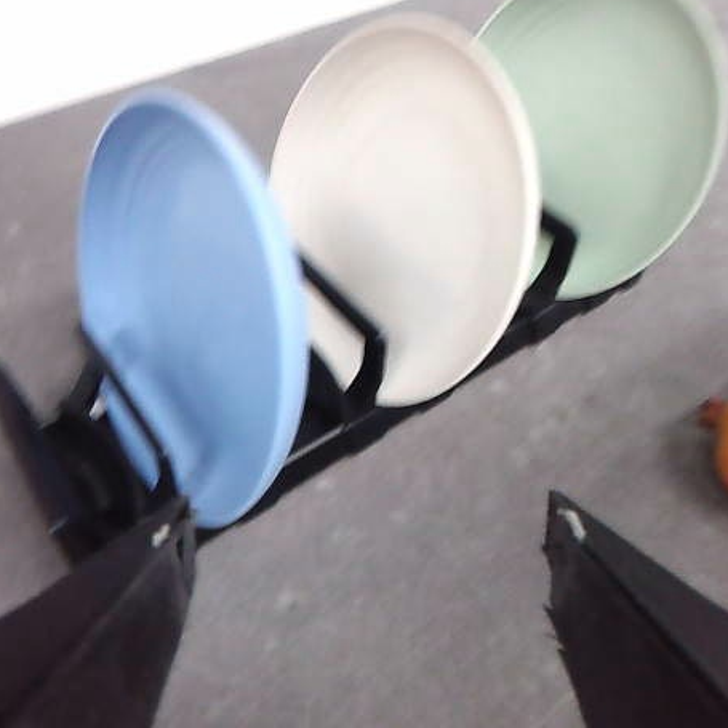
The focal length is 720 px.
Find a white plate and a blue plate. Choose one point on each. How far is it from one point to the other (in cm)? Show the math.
White plate: pixel (405, 175), depth ≈ 42.5 cm
Blue plate: pixel (192, 296), depth ≈ 38.4 cm
Offset across the image ≈ 13.6 cm
Depth offset = 42.5 − 38.4 = 4.1 cm
Total distance = √(offset across the image² + depth offset²) = √(13.6² + 4.1²) = 14.2 cm
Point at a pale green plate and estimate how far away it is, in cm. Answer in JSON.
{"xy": [612, 55], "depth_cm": 46.4}
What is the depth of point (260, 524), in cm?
39.5
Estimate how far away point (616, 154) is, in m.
0.469
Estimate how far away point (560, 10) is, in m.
0.480
